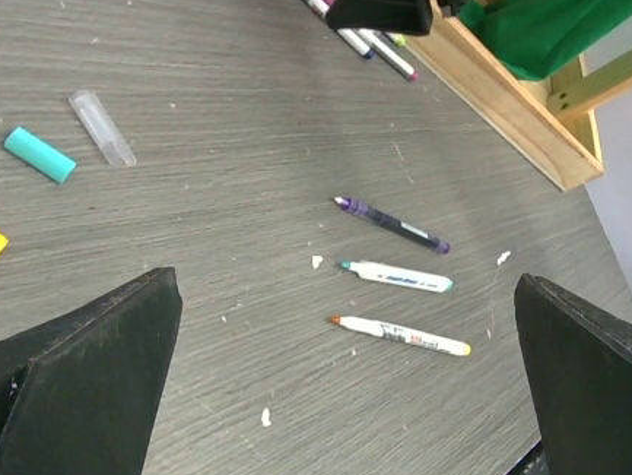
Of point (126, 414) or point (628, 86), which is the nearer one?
point (126, 414)

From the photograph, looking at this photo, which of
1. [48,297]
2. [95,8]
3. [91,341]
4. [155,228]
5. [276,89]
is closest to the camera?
[91,341]

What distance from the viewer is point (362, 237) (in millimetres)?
413

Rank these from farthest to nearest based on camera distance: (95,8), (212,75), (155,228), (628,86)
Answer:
(628,86), (212,75), (95,8), (155,228)

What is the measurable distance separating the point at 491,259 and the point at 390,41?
225mm

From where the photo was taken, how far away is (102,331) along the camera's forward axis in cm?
10.6

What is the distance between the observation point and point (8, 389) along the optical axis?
7.9 cm

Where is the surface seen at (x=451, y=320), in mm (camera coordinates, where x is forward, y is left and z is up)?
(446, -107, -65)

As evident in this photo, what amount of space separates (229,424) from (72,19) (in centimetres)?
23.5

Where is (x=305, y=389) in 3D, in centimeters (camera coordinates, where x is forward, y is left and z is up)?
(33.5, 0.5, -8.8)

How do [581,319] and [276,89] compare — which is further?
[276,89]

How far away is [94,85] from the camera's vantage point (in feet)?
1.035

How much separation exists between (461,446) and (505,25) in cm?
42.4

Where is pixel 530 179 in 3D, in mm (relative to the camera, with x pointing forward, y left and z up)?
(630, -243, 66)

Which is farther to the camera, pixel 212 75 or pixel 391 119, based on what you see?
pixel 391 119

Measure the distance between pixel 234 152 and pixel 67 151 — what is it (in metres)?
0.102

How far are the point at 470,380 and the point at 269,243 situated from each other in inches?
7.82

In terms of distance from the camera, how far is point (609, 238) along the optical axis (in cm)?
78.3

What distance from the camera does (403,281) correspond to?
1.364ft

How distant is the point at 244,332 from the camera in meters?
0.322

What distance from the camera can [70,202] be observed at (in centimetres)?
28.4

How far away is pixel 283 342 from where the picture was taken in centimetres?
33.6

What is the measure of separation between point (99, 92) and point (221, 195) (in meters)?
0.086
